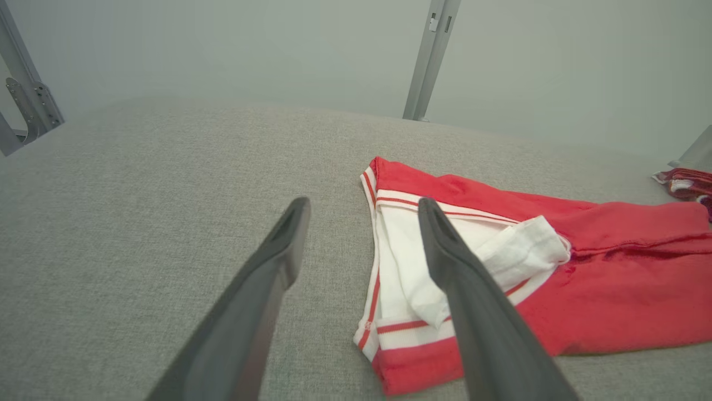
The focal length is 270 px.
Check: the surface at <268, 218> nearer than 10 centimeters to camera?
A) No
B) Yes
A
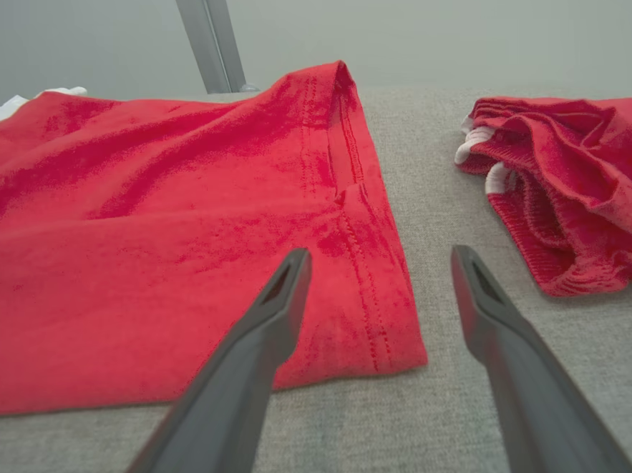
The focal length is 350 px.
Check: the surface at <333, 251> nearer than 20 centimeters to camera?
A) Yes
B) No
A
